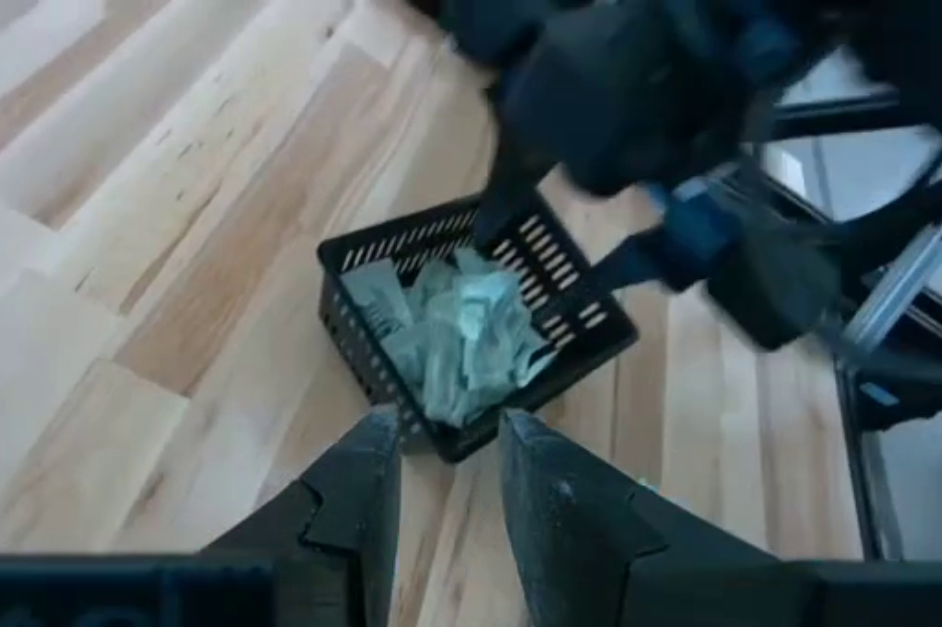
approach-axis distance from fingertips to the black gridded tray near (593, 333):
0.19 m
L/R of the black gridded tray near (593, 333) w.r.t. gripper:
right
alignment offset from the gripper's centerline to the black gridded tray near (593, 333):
0.09 m right, then 0.05 m down
